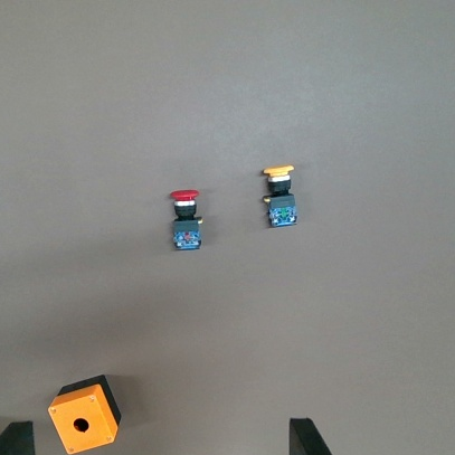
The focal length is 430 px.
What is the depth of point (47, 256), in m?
0.615
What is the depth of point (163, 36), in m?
0.548
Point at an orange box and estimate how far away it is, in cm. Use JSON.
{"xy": [84, 414], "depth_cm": 59.7}
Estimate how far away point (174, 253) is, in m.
0.609
